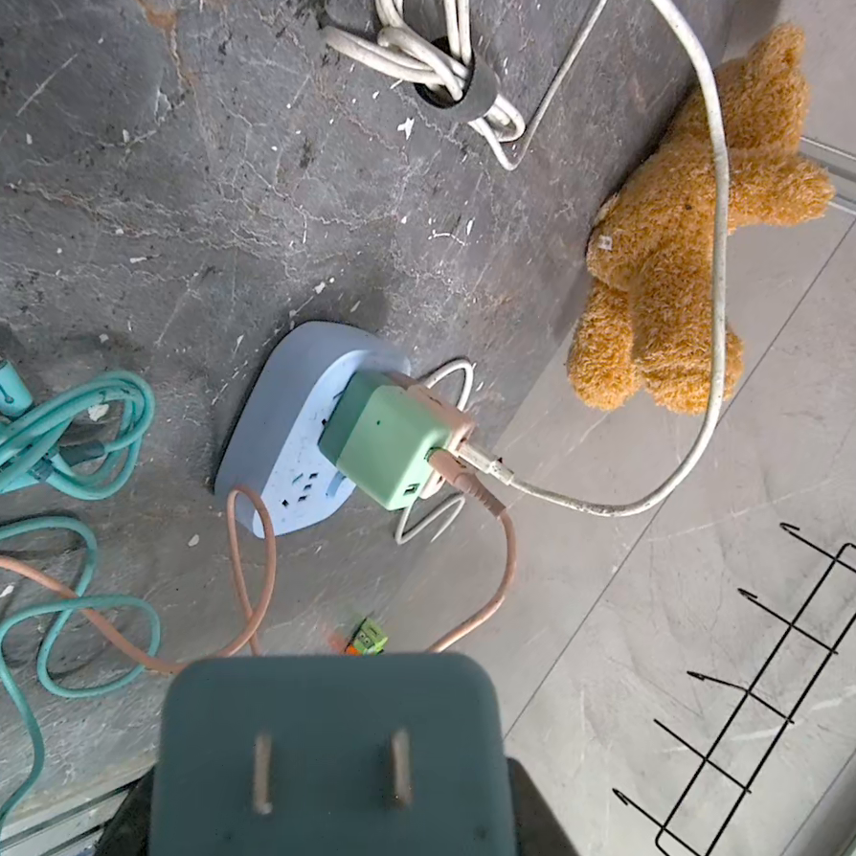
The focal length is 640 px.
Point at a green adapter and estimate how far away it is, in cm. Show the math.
Position in the image: (378, 439)
Opposite edges: (334, 409), (430, 469)
Apparent size = sqrt((430 - 334)**2 + (469 - 409)**2) = 113 px
Actual size ~ 4.9 cm
Distance = focal length * actual size / apparent size = 640 * 4.9 / 113 = 27.8 cm
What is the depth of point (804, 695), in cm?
63.0
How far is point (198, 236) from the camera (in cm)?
21.3
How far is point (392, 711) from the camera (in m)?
0.078
